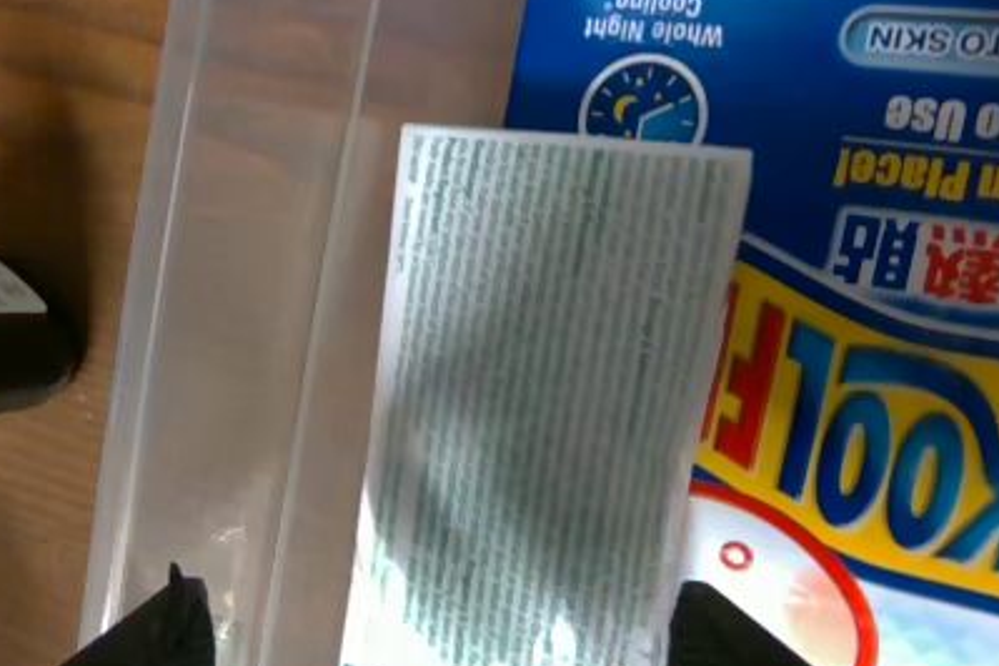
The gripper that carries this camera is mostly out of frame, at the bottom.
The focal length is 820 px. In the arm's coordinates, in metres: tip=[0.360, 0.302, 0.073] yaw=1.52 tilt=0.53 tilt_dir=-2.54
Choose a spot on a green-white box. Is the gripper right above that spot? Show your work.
Green-white box: pixel (549, 404)
Going straight down, the gripper lands at: (488, 597)
Gap right in the picture ≈ 0.009 m
Gap up in the picture ≈ 0.027 m
Picture right, in the arm's axes = (cos(yaw), sin(yaw)) = (cos(1.52), sin(1.52)) = (0.051, 0.999)
Picture up, in the arm's axes = (-sin(yaw), cos(yaw)) = (-0.999, 0.051)
Move = gap right · picture right + gap up · picture up = 0.009 · (0.051, 0.999) + 0.027 · (-0.999, 0.051) = (-0.027, 0.010) m
Target = tip + move = (0.360, 0.302) + (-0.027, 0.010) = (0.333, 0.312) m
Length of the move = √((-0.027)² + 0.010²) = 0.029 m
Lined up (within 0.02 m)? 0.029 ≥ 0.02, so no
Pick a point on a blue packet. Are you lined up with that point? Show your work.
Blue packet: pixel (950, 404)
Going straight down, the gripper lands at: (488, 597)
Gap right in the picture ≈ 0.063 m
Gap up in the picture ≈ 0.027 m
Picture right, in the arm's axes = (cos(yaw), sin(yaw)) = (cos(1.52), sin(1.52)) = (0.051, 0.999)
Picture up, in the arm's axes = (-sin(yaw), cos(yaw)) = (-0.999, 0.051)
Move = gap right · picture right + gap up · picture up = 0.063 · (0.051, 0.999) + 0.027 · (-0.999, 0.051) = (-0.024, 0.064) m
Target = tip + move = (0.360, 0.302) + (-0.024, 0.064) = (0.336, 0.366) m
Length of the move = √((-0.024)² + 0.064²) = 0.068 m
Lined up (within 0.02 m)? 0.068 ≥ 0.02, so no
